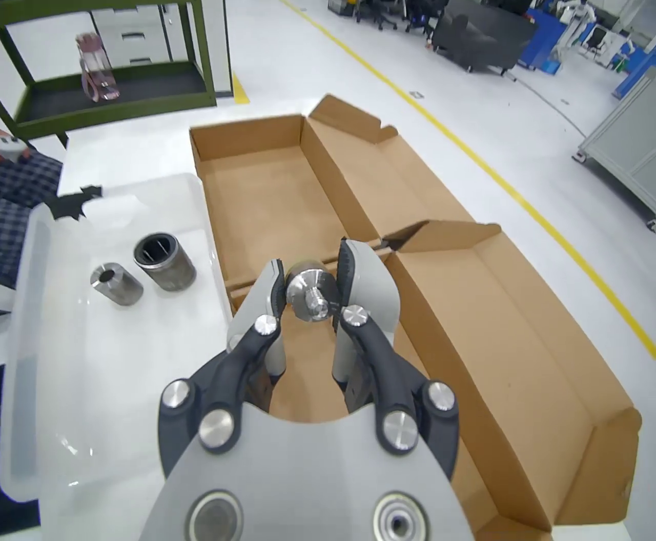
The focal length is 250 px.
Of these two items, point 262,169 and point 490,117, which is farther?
point 490,117

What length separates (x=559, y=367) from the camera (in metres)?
0.33

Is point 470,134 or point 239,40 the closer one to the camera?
point 470,134

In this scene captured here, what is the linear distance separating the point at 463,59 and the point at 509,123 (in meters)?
1.36

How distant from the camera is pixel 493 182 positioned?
63.89 inches

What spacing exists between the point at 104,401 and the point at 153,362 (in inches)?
2.45

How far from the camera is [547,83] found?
11.291 ft

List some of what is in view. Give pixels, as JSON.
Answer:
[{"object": "bolt", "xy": [308, 299]}]

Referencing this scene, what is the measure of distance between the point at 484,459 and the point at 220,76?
225.2 centimetres

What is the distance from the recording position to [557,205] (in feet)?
5.33

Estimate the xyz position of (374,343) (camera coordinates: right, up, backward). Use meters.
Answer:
(0.018, -0.027, -0.080)

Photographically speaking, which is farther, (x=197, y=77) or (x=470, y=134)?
(x=470, y=134)

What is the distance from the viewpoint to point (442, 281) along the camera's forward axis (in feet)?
1.07

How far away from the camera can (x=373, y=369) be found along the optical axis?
0.241 ft

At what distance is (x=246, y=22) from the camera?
263.3 centimetres

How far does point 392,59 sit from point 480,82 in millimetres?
1147

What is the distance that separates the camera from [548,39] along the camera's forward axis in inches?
122.07

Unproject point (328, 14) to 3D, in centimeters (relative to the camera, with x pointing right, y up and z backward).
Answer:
(14.7, 358.8, -332.7)
